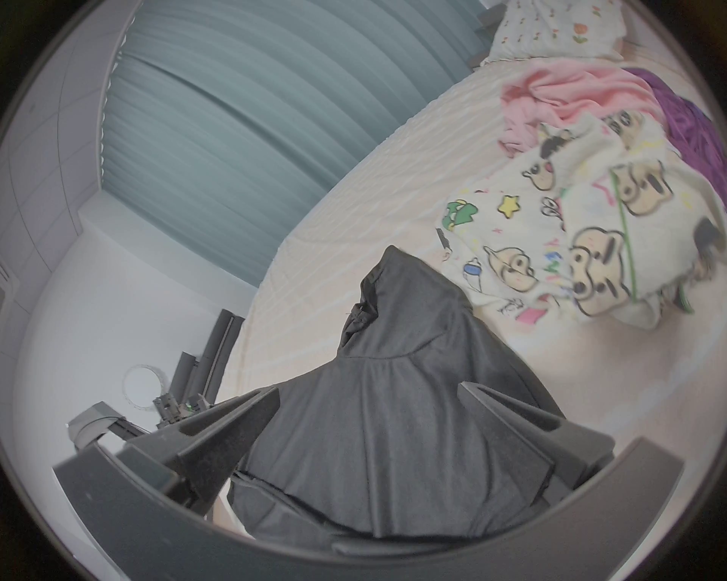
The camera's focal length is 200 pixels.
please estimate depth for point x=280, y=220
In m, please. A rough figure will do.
1.65 m
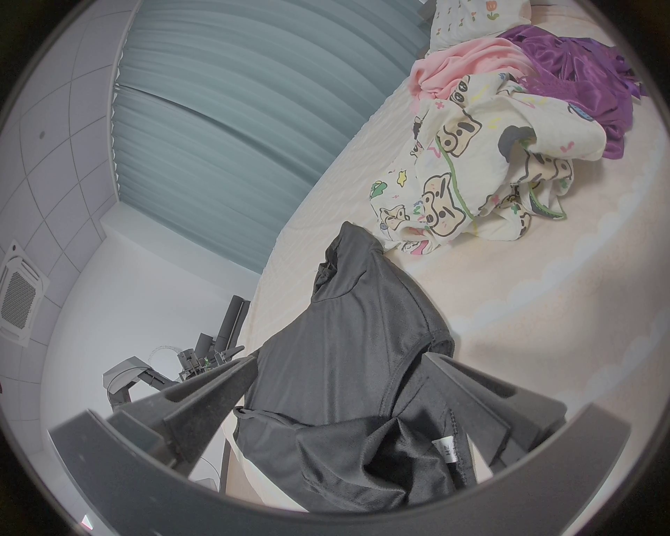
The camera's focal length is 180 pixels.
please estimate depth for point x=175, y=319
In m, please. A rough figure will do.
1.81 m
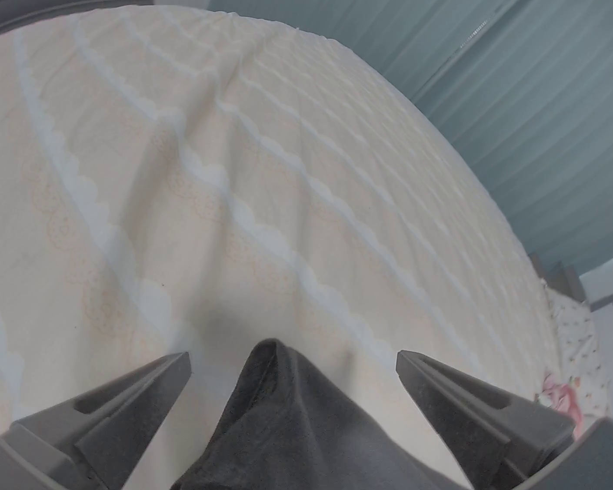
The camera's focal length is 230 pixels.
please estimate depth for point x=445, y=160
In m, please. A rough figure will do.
0.58 m
